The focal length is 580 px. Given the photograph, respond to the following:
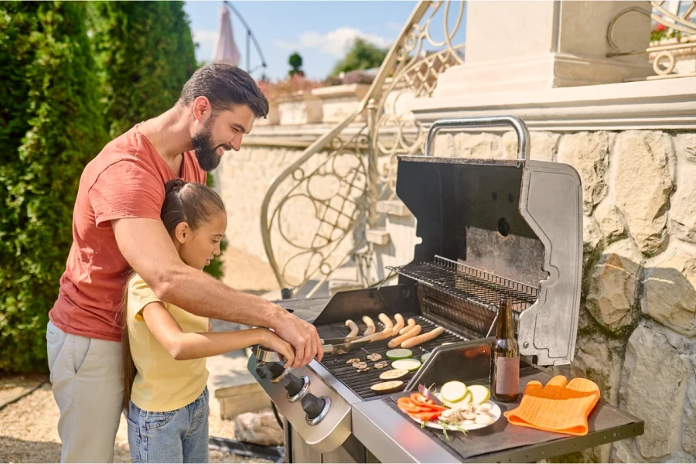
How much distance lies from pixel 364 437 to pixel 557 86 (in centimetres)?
187

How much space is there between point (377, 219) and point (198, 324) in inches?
125

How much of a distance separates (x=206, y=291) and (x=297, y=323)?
34cm

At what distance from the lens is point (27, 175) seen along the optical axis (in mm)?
4699

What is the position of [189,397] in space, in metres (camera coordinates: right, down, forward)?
(-0.58, 0.60, 2.08)

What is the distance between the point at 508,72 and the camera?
296 centimetres

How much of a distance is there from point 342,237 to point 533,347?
3.02 metres

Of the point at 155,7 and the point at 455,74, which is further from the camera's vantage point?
the point at 155,7

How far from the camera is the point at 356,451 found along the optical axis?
2273 mm

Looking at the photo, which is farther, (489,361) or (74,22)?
(74,22)

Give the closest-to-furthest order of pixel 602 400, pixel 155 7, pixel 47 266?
pixel 602 400, pixel 47 266, pixel 155 7

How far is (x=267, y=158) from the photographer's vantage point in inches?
375

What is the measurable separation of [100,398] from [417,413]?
120 centimetres

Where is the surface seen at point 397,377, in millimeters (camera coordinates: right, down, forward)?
(176, 523, 2062)

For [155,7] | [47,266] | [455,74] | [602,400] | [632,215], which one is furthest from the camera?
[155,7]

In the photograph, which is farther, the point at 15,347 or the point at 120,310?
the point at 15,347

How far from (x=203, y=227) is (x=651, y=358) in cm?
180

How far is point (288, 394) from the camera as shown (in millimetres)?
2188

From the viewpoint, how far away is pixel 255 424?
13.0 ft

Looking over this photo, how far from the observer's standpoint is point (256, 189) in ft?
32.9

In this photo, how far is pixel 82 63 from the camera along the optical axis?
4918 millimetres

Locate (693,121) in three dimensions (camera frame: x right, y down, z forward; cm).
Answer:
(121, -39, 202)

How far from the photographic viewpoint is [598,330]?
2504 mm
